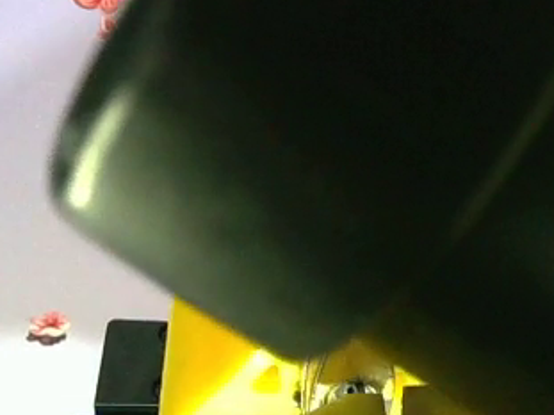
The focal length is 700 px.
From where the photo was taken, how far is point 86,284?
2.800 ft

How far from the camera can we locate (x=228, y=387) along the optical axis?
0.123 m

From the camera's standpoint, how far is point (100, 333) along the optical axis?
2.780ft

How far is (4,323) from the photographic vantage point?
2.787 ft

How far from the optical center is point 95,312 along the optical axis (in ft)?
2.788

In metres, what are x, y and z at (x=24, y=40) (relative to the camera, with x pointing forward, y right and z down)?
(0.882, -0.305, -0.206)

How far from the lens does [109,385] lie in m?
0.191

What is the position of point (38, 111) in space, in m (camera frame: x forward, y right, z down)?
(0.874, -0.283, -0.117)

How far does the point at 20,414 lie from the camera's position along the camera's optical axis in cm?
83.8

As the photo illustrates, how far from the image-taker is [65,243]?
0.859 meters

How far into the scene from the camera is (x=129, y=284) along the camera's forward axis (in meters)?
0.853

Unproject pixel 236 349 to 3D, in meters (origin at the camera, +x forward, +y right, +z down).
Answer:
(0.123, -0.007, 0.024)
